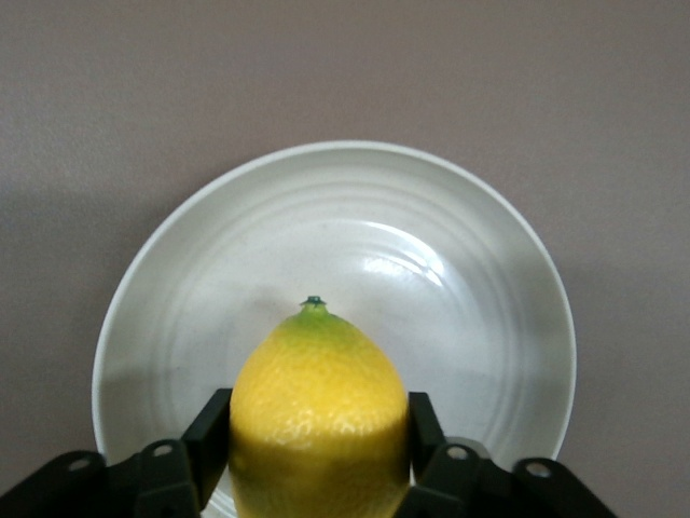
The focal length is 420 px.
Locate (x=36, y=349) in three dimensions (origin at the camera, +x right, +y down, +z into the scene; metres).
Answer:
(-0.129, 0.035, 0.171)

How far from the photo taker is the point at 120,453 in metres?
0.156

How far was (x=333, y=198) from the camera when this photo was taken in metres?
0.172

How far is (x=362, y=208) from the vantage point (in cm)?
17.6

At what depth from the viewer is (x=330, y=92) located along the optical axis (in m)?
0.183

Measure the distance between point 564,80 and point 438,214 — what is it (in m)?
0.098

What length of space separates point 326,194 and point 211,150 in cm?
5.3

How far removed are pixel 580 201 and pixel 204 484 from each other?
0.205 meters

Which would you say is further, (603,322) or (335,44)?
(603,322)

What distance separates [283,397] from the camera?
0.400ft

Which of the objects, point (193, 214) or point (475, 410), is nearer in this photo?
point (193, 214)

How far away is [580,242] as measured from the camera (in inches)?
8.26

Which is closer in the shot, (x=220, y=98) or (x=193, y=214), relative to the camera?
(x=193, y=214)

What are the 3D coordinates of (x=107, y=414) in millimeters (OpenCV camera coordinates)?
(-88, 55, 151)

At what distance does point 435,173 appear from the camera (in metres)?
0.171

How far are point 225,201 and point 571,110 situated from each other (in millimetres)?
171

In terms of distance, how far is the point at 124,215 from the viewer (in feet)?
0.567

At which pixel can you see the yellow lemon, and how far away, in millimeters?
(319,417), 118 millimeters
